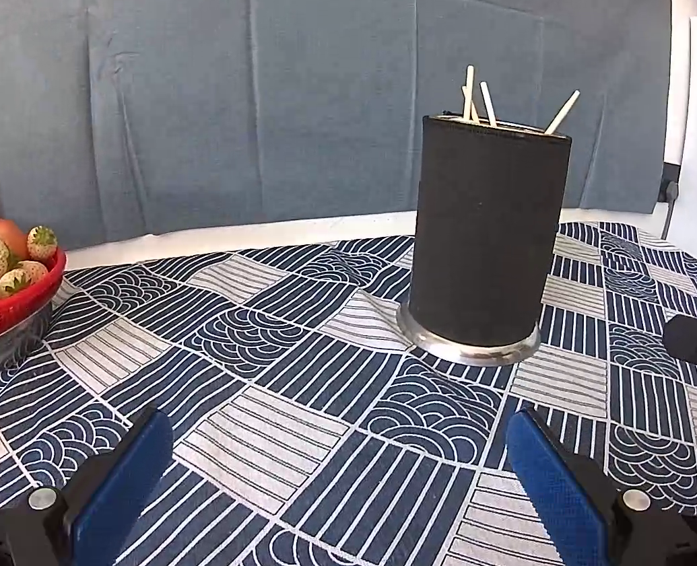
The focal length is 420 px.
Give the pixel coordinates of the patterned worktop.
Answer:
(311, 503)

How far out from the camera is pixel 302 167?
0.49m

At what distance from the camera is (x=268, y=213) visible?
20.13 inches

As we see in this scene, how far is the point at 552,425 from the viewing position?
0.730 ft

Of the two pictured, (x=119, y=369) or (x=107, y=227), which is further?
(x=107, y=227)

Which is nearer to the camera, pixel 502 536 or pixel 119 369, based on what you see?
pixel 502 536

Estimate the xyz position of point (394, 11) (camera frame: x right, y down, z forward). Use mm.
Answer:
(59, -334, 430)

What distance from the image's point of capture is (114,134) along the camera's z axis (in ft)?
1.35

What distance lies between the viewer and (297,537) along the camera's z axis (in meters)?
0.16

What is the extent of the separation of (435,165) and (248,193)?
298 mm

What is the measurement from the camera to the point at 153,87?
40.0 centimetres

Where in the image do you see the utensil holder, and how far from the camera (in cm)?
(489,234), 24.7 cm

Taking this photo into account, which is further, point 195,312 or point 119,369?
point 195,312

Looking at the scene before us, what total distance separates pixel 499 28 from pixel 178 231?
20.13 inches

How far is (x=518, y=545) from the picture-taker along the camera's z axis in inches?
5.98

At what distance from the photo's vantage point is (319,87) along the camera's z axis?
0.45 meters

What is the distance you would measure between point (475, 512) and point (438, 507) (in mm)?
18

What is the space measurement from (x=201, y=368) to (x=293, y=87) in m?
0.34

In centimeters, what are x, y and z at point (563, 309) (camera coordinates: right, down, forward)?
(20.3, 2.3, 35.3)
